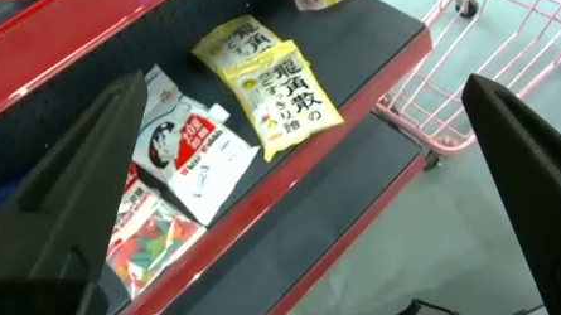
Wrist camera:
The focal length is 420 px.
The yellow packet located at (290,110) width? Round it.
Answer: 13 centimetres
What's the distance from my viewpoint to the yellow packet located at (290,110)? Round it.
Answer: 65 centimetres
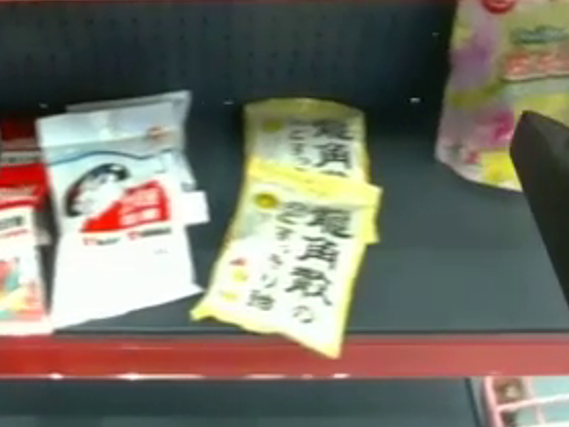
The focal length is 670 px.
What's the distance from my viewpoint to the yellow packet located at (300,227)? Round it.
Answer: 65 centimetres
